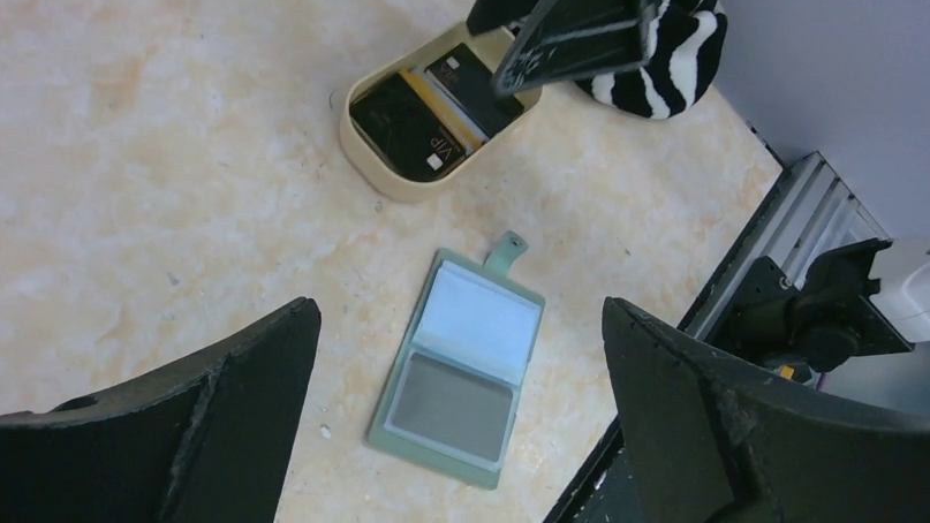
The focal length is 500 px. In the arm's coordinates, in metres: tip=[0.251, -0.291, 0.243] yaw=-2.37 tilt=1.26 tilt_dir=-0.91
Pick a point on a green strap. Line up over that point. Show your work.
Green strap: at (513, 245)
Where the gripper would land: (350, 384)
Gap right in the picture ≈ 0.119 m
Gap up in the picture ≈ 0.112 m
Picture right, in the arm's axes = (cos(yaw), sin(yaw)) = (cos(-2.37), sin(-2.37)) = (-0.717, -0.697)
Picture up, in the arm's axes = (-sin(yaw), cos(yaw)) = (0.697, -0.717)
Move = gap right · picture right + gap up · picture up = 0.119 · (-0.717, -0.697) + 0.112 · (0.697, -0.717) = (-0.007, -0.163) m
Goal = tip + move = (0.251, -0.291) + (-0.007, -0.163) = (0.244, -0.454) m
Length of the move = √((-0.007)² + (-0.163)²) = 0.163 m
Lined up to begin with (within 0.02 m)? 0.163 ≥ 0.02, so no
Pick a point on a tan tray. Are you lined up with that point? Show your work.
Tan tray: at (373, 168)
Where the gripper would land: (350, 384)
Gap right in the picture ≈ -0.001 m
Gap up in the picture ≈ 0.156 m
Picture right, in the arm's axes = (cos(yaw), sin(yaw)) = (cos(-2.37), sin(-2.37)) = (-0.717, -0.697)
Picture up, in the arm's axes = (-sin(yaw), cos(yaw)) = (0.697, -0.717)
Move = gap right · picture right + gap up · picture up = -0.001 · (-0.717, -0.697) + 0.156 · (0.697, -0.717) = (0.109, -0.111) m
Goal = tip + move = (0.251, -0.291) + (0.109, -0.111) = (0.360, -0.402) m
Length of the move = √(0.109² + (-0.111)²) = 0.156 m
Lined up (within 0.02 m)? 0.156 ≥ 0.02, so no
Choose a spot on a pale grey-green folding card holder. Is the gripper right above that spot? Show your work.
Pale grey-green folding card holder: at (448, 402)
Where the gripper would land: (350, 384)
Gap right in the picture ≈ 0.072 m
Gap up in the picture ≈ -0.010 m
Picture right, in the arm's axes = (cos(yaw), sin(yaw)) = (cos(-2.37), sin(-2.37)) = (-0.717, -0.697)
Picture up, in the arm's axes = (-sin(yaw), cos(yaw)) = (0.697, -0.717)
Move = gap right · picture right + gap up · picture up = 0.072 · (-0.717, -0.697) + (-0.010) · (0.697, -0.717) = (-0.059, -0.043) m
Goal = tip + move = (0.251, -0.291) + (-0.059, -0.043) = (0.192, -0.334) m
Length of the move = √((-0.059)² + (-0.043)²) = 0.073 m
Lined up (within 0.02 m)? 0.073 ≥ 0.02, so no
